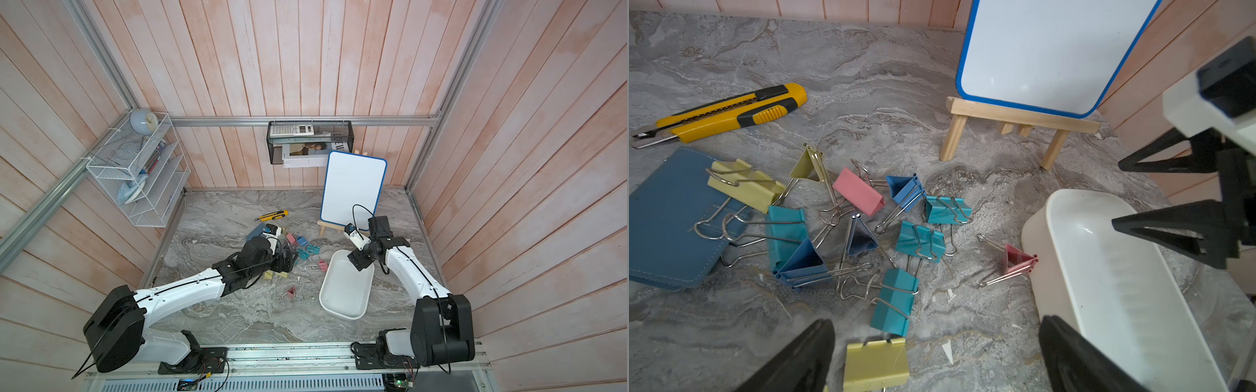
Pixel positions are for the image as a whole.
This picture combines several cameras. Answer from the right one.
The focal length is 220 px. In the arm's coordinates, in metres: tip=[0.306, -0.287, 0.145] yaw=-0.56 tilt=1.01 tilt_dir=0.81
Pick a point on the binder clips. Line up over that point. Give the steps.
Binder clips: pixel (859, 192)
Where the gripper would land: (898, 328)
Offset right in the picture ≈ -0.051 m
Offset up in the picture ≈ 0.115 m
Picture right, in the arm's axes = (cos(yaw), sin(yaw)) = (cos(-0.56), sin(-0.56)) = (0.847, -0.531)
Picture up, in the arm's axes = (-sin(yaw), cos(yaw)) = (0.531, 0.847)
Move = offset right × picture right + offset up × picture up = -0.051 × (0.847, -0.531) + 0.115 × (0.531, 0.847) = (0.018, 0.124) m
Goal = tip + move = (0.306, -0.287) + (0.018, 0.124) = (0.324, -0.163) m
Distance to move = √(0.018² + 0.124²) = 0.125 m
Lined up to begin with (within 0.02 m)? 0.125 ≥ 0.02, so no
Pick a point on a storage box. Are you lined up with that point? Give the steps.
Storage box: pixel (1070, 217)
Where the gripper would land: (898, 328)
Offset right in the picture ≈ 0.239 m
Offset up in the picture ≈ 0.132 m
Picture right, in the arm's axes = (cos(yaw), sin(yaw)) = (cos(-0.56), sin(-0.56)) = (0.847, -0.531)
Picture up, in the arm's axes = (-sin(yaw), cos(yaw)) = (0.531, 0.847)
Move = offset right × picture right + offset up × picture up = 0.239 × (0.847, -0.531) + 0.132 × (0.531, 0.847) = (0.273, -0.015) m
Goal = tip + move = (0.306, -0.287) + (0.273, -0.015) = (0.579, -0.302) m
Distance to move = √(0.273² + (-0.015)²) = 0.273 m
Lined up (within 0.02 m)? 0.273 ≥ 0.02, so no
